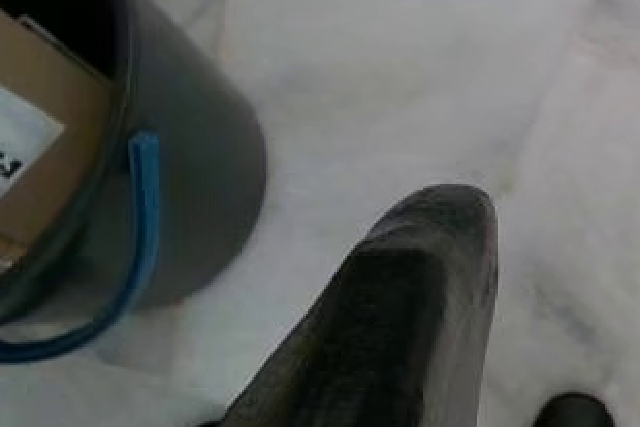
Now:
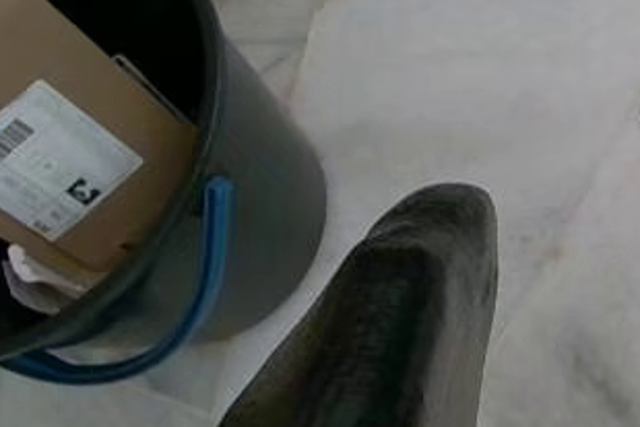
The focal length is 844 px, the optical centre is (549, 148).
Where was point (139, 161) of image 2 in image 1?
[59, 127]
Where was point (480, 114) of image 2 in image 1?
[417, 51]
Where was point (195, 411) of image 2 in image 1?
[152, 380]
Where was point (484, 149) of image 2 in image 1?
[425, 86]
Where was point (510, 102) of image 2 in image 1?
[448, 35]
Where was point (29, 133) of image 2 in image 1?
out of view
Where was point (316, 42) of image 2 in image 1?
out of view
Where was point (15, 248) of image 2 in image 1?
out of view
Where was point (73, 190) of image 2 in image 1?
out of view
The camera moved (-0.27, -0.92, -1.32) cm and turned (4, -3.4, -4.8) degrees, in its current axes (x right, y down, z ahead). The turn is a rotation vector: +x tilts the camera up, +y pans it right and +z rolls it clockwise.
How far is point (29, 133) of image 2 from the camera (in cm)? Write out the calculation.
In image 1: out of view, so can't triangulate
Depth by eye ≈ 54.6 cm
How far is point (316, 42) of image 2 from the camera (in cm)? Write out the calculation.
In image 1: out of view, so can't triangulate
Depth by eye ≈ 76.5 cm
